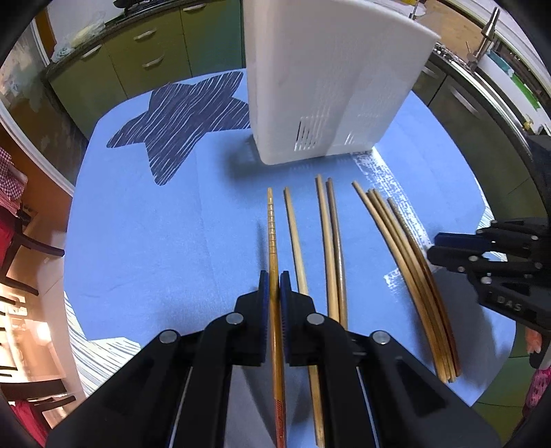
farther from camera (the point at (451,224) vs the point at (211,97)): point at (211,97)
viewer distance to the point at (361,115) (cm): 15.4
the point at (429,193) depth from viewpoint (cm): 20.1
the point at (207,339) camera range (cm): 6.1
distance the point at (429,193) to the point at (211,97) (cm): 30.6
